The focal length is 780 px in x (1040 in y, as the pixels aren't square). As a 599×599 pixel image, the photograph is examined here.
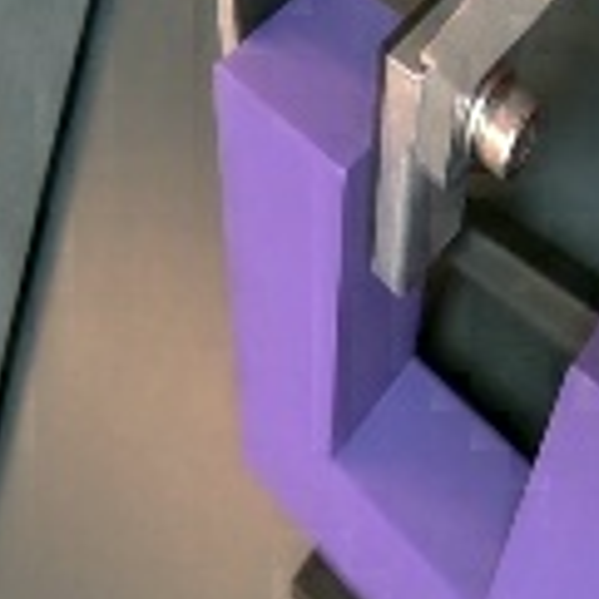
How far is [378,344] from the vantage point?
0.161m

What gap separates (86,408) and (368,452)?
0.148 m

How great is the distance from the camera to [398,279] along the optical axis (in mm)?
135

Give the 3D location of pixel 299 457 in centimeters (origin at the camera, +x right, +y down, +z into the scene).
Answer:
(0.0, 2.8, 17.9)

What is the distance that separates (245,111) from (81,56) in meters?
0.165

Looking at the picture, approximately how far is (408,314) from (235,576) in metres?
0.117

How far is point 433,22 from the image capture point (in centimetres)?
11.4

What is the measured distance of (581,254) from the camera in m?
0.192

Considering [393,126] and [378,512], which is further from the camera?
[378,512]

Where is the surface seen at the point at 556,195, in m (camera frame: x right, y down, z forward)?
(0.065, -0.019, 0.194)

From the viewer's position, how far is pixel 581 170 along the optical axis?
0.626ft

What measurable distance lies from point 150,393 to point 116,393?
17mm

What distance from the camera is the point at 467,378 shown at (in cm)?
20.2

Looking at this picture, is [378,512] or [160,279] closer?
[378,512]

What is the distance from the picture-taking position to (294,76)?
0.132 m

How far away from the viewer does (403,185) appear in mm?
122

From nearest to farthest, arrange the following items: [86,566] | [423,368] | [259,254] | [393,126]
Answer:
[393,126] → [259,254] → [423,368] → [86,566]

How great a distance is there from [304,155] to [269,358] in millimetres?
50

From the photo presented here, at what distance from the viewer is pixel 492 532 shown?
162mm

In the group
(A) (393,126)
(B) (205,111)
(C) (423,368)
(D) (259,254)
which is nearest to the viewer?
(A) (393,126)

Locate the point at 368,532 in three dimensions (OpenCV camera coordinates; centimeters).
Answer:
(1.5, 3.9, 17.0)

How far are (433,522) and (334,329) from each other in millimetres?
43

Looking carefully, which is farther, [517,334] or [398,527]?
[517,334]
